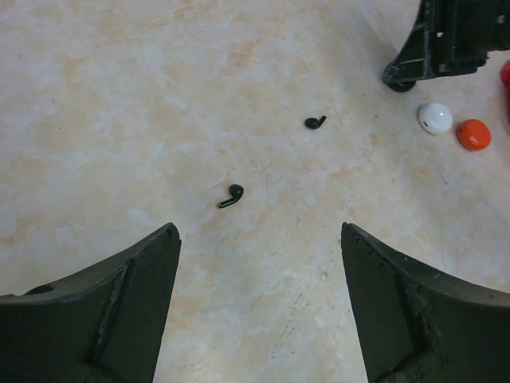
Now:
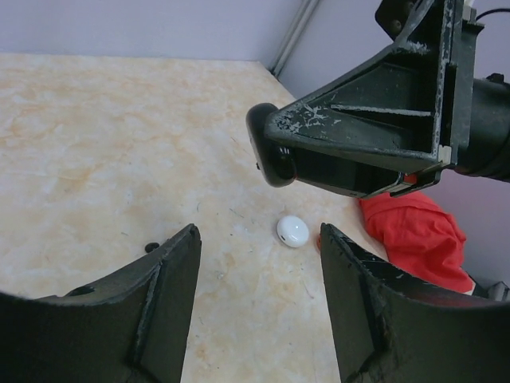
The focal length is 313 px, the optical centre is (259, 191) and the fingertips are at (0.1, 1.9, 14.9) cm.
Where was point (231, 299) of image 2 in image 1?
[375, 174]
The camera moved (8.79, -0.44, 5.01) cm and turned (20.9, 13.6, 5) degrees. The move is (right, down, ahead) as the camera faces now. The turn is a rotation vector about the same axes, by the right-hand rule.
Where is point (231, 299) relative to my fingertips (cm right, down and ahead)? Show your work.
Same point in image 1: (375, 174)
Lens distortion: small
With the camera's turn undone = (375, 174) rotated by (-20.9, -13.6, -5) degrees = (302, 282)
Shift in x = 302 − 231 = 71 px
Pixels from centre = 302 − 259 = 43 px
Depth = (focal length × move right − pixels from centre × move ahead) / shift = (313 × 8.79 − 43 × 5.01) / 71 = (2751.27 − 215.43) / 71 = 2535.84 / 71 = 35.7 cm
Right of the camera = (x − centre x) × depth / focal length = (231 − 259) × 35.7 / 313 = -3.2 cm
Down from the camera = (y − centre y) × depth / focal length = (299 − 191) × 35.7 / 313 = 12.3 cm
From the fingertips = (right, down, depth) − fingertips = (-3.2, 12.3, 35.7) − (0.1, 1.9, 14.9) = (-3.3, 10.4, 20.8) cm
Between the fingers? no
